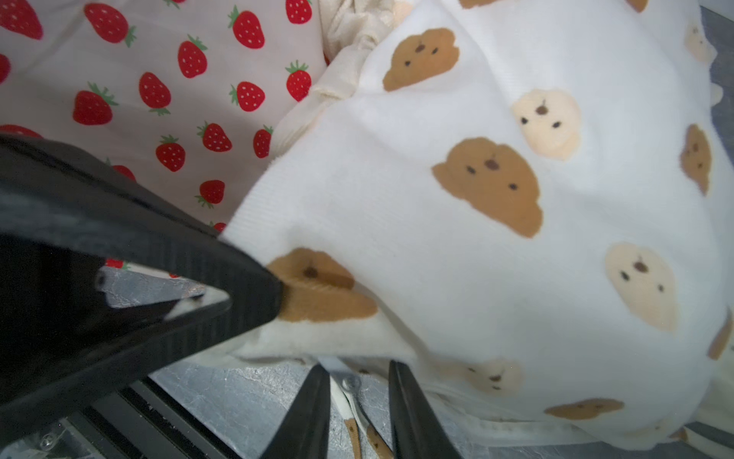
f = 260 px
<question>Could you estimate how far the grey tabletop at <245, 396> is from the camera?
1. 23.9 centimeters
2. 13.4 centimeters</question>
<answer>1</answer>
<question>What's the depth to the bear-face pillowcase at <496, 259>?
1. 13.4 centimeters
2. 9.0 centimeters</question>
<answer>2</answer>
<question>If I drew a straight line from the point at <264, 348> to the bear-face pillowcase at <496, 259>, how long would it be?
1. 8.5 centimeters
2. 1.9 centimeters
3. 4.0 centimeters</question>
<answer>1</answer>
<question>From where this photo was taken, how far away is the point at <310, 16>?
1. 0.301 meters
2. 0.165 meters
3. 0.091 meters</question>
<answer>2</answer>
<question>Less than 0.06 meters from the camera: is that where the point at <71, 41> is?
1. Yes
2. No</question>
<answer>2</answer>
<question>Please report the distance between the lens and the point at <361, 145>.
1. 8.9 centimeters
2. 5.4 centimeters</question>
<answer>1</answer>
